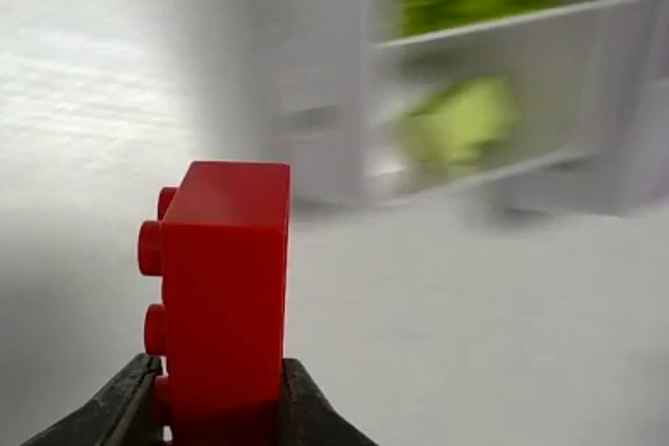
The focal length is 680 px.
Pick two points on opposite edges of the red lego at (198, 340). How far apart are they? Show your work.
Real span ≈ 2.4 cm
Endpoints: (145, 338), (282, 345)
Span in the image = √((282 − 145)² + (345 − 338)²) = 137 px
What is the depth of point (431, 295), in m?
0.321
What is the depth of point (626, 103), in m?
0.231
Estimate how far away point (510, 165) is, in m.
0.240
